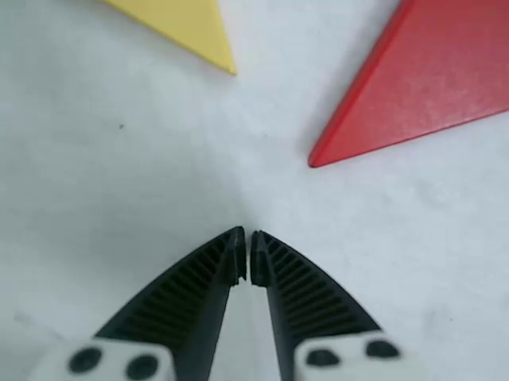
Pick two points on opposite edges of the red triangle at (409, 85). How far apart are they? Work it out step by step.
Physical size ≈ 3.3 cm
Opposite edges: (389, 19), (424, 134)
Apparent size = sqrt((424 - 389)^2 + (134 - 19)^2) = 120 px
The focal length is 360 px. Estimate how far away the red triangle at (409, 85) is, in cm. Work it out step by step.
Distance from the camera = focal length * physical size / apparent size = 360 * 3.3 / 120 = 9.9 cm
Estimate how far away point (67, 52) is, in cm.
10.1
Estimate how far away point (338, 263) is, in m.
0.127
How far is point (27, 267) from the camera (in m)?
0.126
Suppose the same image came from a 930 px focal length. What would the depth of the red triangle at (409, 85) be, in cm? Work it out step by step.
Distance from the camera = focal length * physical size / apparent size = 930 * 3.3 / 120 = 25.6 cm
